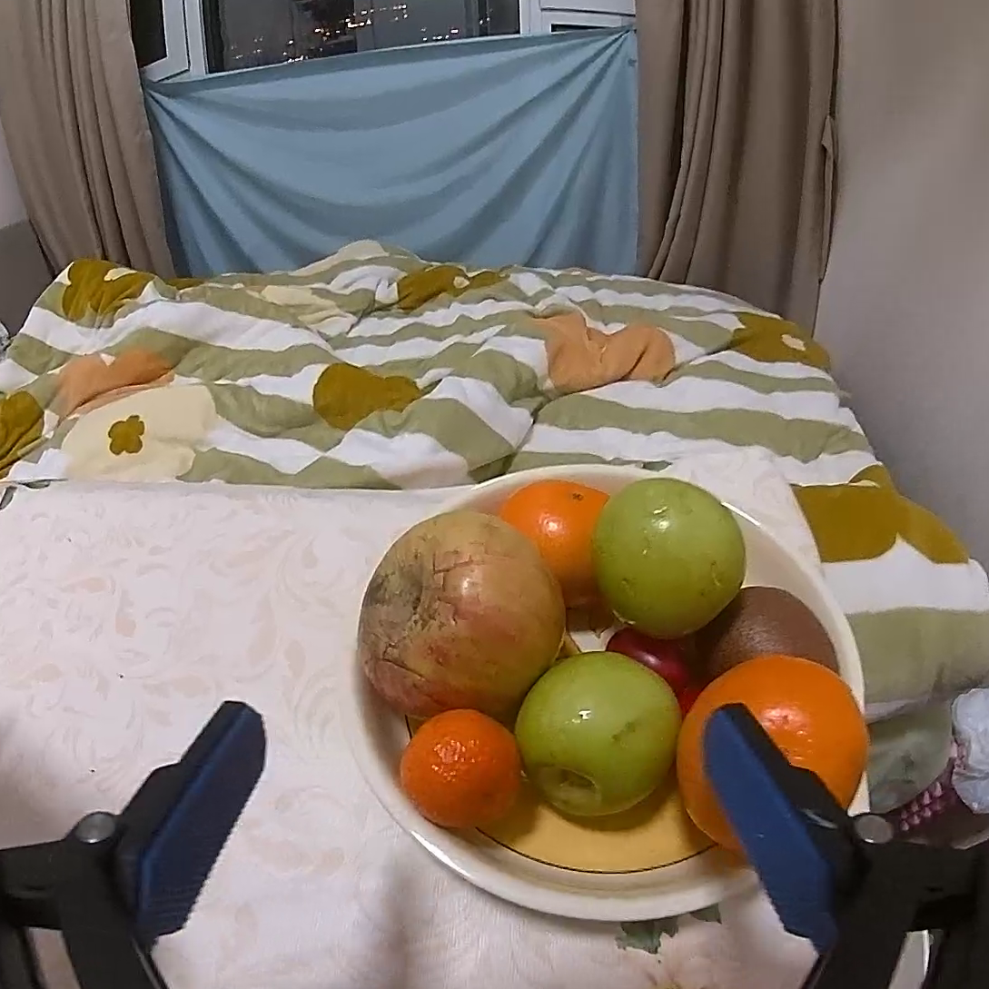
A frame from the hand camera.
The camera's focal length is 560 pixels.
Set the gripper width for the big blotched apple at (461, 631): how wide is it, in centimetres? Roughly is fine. I'd put it at 7cm.
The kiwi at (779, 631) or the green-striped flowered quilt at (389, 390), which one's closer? The closer one is the kiwi.
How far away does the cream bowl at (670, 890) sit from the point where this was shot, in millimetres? Depth: 136mm.
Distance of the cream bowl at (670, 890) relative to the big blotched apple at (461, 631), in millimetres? Around 101mm, point to point.
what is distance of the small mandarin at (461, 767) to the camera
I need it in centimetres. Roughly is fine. 15cm or so.
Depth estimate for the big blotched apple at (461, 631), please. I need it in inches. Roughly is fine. The big blotched apple at (461, 631) sits about 6in away.
